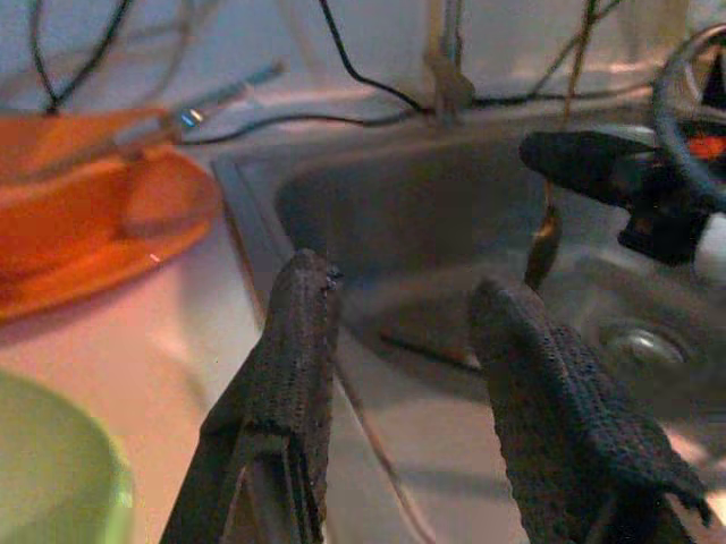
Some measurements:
**How far away does the surface at (427,27) sit from the point where this was shot (cm)? No need to be exact.**
Somewhere near 49 centimeters.

**Identify whichever of the surface at (72,368) and the surface at (131,255) lies farther from the camera.**
I'd go with the surface at (131,255).

**Along the viewing direction, how far away is the surface at (523,332) (cm)? No need to be exact.**
It's 8 centimeters away.

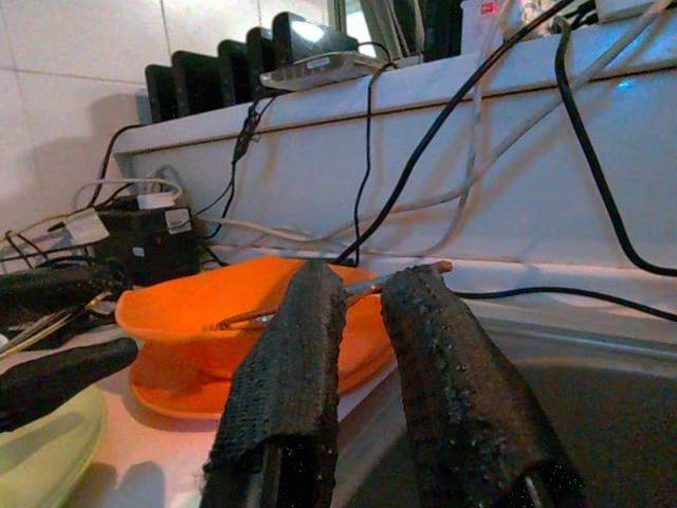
**How far away does the surface at (492,192) sit from the point where this was shot (cm)? No need to be exact.**
Somewhere near 39 centimeters.

**Identify whichever of the surface at (477,332) and the surface at (202,400) lies farther from the camera.**
I'd go with the surface at (202,400).

**Along the viewing direction, how far away is the surface at (83,79) (cm)? No need to be exact.**
It's 70 centimeters away.

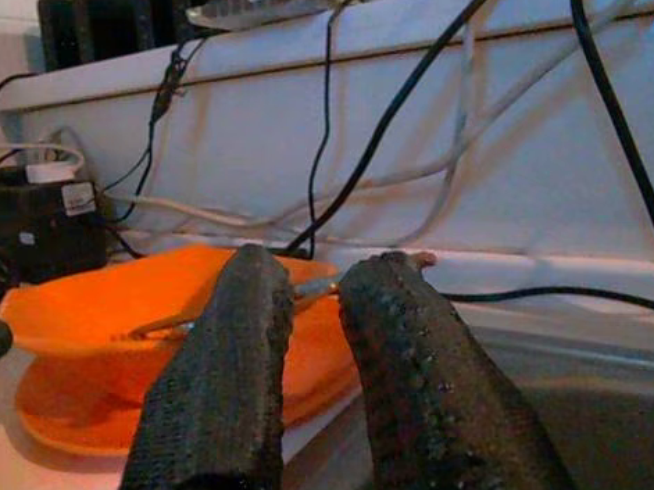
**How far away does the surface at (29,462) sit from the point where this was shot (cm)? No need to be exact.**
Somewhere near 26 centimeters.

**Identify whichever of the surface at (235,146) and the surface at (143,428) lies farther from the camera.**
I'd go with the surface at (235,146).

**Along the viewing direction, how far away is the surface at (622,125) (cm)? No need to be exact.**
It's 29 centimeters away.

